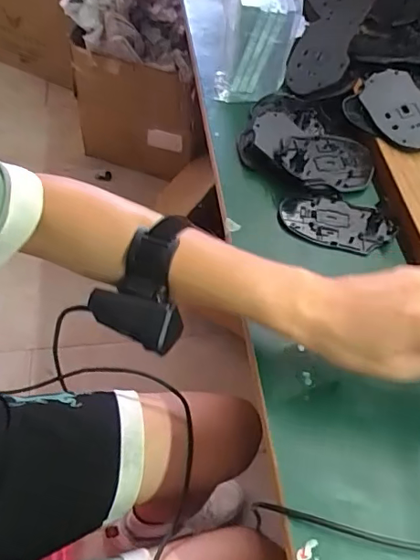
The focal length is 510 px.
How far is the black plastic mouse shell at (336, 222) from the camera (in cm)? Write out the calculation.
Endpoints: (277, 210), (394, 236)
True span: about 12.4 cm
Span in pixels = sqrt((394 - 277)^2 + (236 - 210)^2) = 120 px
Depth = focal length * true span / span in pixels = 510 * 12.4 / 120 = 52.7 cm
